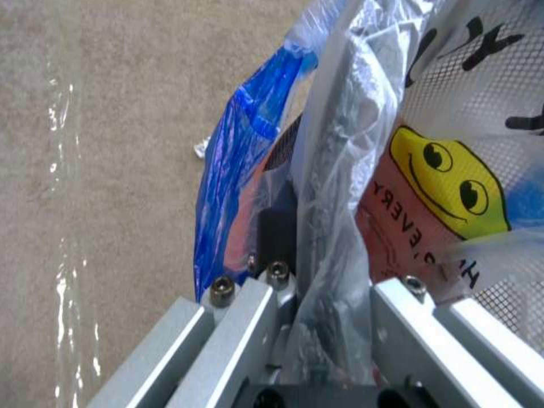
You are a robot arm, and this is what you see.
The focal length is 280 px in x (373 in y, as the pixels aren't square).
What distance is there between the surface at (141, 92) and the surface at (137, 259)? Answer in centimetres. 20.1
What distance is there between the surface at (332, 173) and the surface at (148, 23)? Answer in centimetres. 50.2
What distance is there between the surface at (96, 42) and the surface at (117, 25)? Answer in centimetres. 4.3
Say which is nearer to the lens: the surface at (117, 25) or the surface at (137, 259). surface at (137, 259)
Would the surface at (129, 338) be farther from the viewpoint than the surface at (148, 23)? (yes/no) No
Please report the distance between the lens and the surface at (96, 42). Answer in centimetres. 42.7
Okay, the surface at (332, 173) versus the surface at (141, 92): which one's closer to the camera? surface at (332, 173)
